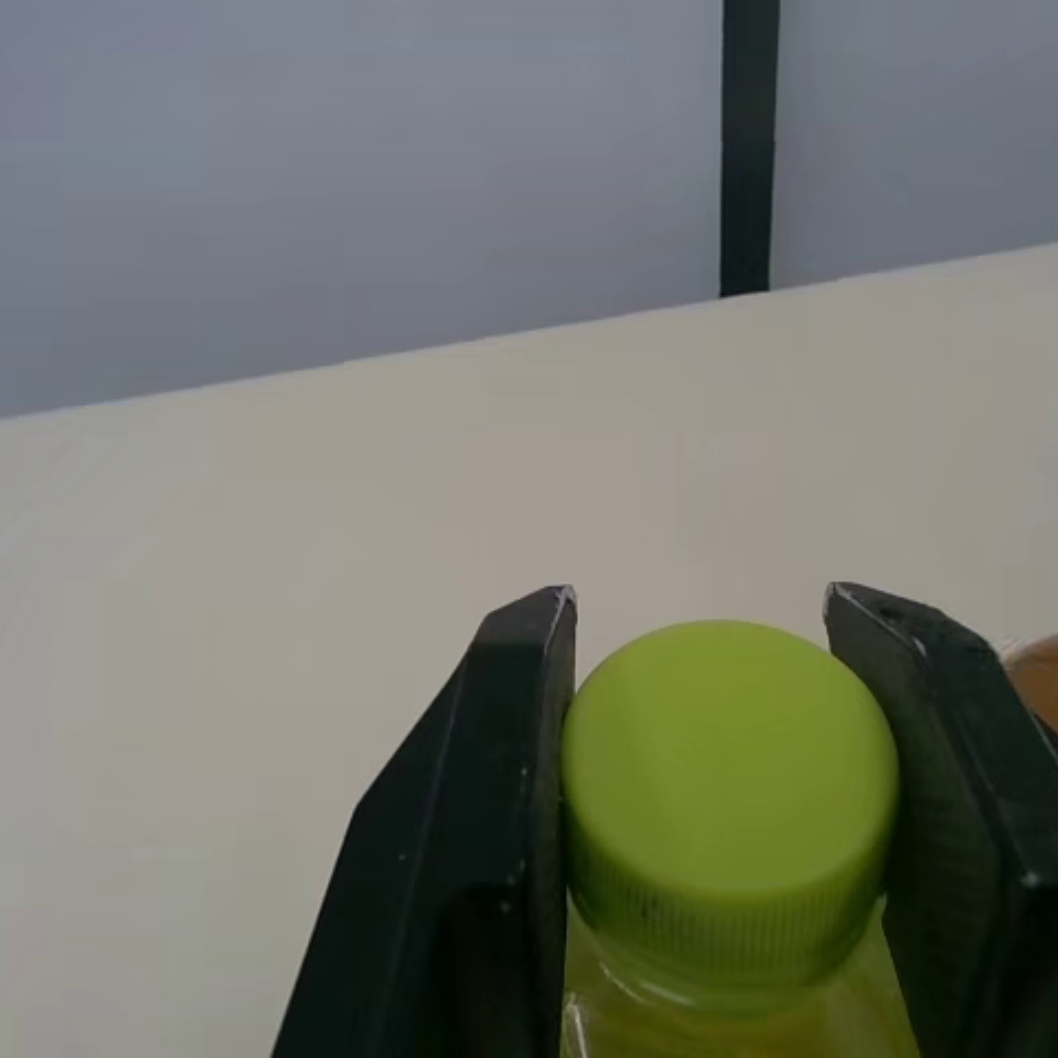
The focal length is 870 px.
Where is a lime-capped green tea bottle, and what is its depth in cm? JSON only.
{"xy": [730, 776], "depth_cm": 7.3}
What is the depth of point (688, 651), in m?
0.083
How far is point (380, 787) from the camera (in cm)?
6.5
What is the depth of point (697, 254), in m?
0.656
